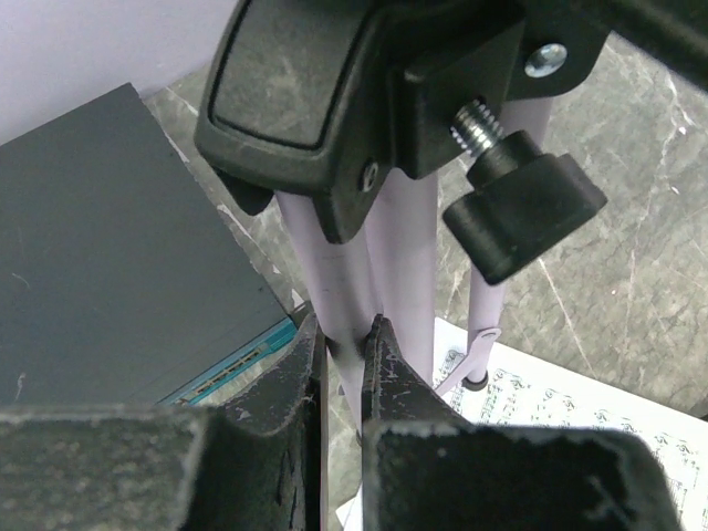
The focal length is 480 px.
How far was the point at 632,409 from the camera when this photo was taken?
1.188ft

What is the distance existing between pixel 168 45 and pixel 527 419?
1.596 feet

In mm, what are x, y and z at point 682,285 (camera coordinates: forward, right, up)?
(402, 287, -18)

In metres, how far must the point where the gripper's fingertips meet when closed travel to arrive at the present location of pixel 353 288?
0.035

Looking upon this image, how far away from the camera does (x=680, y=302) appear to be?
0.397m

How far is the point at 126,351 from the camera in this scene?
35.9 cm

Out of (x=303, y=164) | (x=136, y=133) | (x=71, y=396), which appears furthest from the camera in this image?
(x=136, y=133)

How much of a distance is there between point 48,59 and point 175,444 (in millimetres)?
511

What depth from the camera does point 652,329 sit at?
0.389 m

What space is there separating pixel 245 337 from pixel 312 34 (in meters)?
0.307

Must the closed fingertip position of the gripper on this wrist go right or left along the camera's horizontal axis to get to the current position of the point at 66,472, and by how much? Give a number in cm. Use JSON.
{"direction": "left", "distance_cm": 1.9}

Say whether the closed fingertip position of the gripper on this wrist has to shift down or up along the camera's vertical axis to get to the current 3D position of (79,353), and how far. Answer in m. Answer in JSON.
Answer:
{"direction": "down", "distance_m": 0.047}

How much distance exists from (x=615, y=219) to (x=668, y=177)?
0.077m

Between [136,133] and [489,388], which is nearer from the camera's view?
[489,388]

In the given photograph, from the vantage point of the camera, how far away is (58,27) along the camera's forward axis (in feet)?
1.367

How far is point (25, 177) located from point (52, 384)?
0.189 metres

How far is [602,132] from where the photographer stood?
0.469 meters

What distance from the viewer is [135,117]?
17.49 inches

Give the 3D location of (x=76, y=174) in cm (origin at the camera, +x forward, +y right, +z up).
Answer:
(42.3, -24.1, 7.9)

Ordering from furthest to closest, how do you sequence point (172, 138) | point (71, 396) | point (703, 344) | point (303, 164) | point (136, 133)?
point (172, 138), point (136, 133), point (703, 344), point (71, 396), point (303, 164)

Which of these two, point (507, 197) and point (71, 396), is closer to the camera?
point (507, 197)

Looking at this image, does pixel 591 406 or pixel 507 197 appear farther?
pixel 591 406

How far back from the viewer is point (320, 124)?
0.248 ft

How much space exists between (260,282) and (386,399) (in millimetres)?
303

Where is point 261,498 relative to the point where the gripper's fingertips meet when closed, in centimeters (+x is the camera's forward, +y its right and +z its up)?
(-10.4, -0.9, -0.4)

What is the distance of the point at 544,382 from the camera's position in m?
0.374

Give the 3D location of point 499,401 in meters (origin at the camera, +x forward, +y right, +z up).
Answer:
(0.370, 0.115, -0.107)
